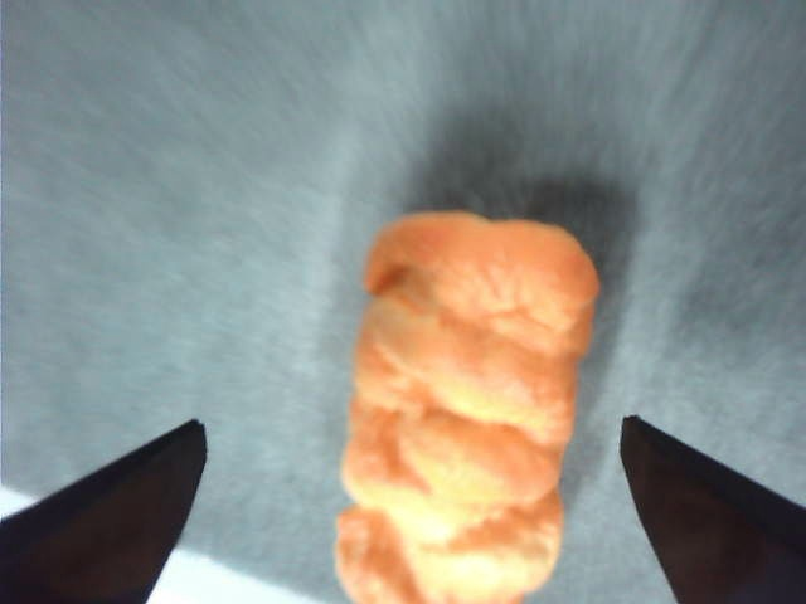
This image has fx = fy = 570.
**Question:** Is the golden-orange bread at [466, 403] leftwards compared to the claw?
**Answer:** no

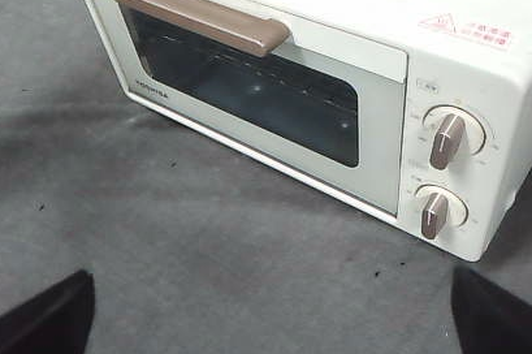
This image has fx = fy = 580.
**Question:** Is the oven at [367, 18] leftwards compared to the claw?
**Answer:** no

